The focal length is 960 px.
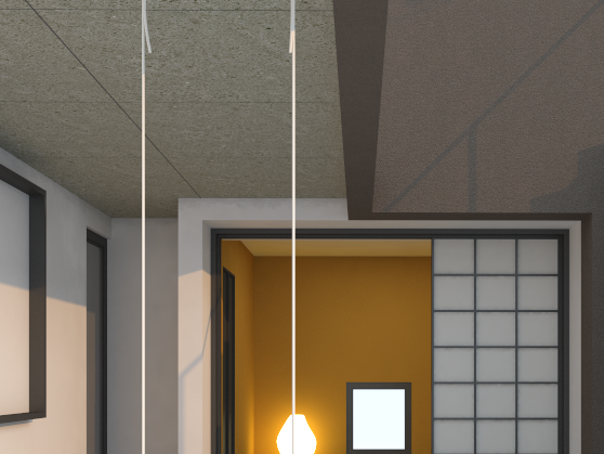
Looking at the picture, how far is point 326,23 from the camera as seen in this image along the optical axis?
3390 mm

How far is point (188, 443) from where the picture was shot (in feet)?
20.8

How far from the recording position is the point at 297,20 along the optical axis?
3369 millimetres

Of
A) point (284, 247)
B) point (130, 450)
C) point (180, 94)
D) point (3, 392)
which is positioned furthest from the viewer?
point (284, 247)

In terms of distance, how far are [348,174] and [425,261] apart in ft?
15.3

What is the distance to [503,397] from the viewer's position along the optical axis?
265 inches

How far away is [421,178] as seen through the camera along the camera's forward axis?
6218 millimetres

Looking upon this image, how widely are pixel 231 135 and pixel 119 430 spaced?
319 centimetres

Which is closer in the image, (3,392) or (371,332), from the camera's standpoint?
(3,392)

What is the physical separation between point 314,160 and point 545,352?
97.6 inches

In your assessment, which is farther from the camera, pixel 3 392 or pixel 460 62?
pixel 460 62

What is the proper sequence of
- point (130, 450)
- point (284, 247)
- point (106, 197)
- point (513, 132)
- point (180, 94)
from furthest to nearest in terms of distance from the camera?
point (284, 247) > point (130, 450) > point (106, 197) > point (513, 132) > point (180, 94)

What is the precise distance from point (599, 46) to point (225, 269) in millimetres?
3233

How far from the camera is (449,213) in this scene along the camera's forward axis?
6227 mm

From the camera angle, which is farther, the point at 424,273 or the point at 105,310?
the point at 424,273

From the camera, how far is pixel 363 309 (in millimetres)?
9579

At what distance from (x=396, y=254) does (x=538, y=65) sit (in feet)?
11.4

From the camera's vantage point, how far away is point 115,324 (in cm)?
733

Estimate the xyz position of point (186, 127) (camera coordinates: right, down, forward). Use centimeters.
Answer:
(-55, -47, 478)

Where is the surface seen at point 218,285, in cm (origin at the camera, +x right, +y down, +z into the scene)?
(-60, 42, 695)

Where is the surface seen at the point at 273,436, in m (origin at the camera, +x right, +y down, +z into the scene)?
(-0.30, 2.08, 9.43)

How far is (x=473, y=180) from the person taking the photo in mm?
6197

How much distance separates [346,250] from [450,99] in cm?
320
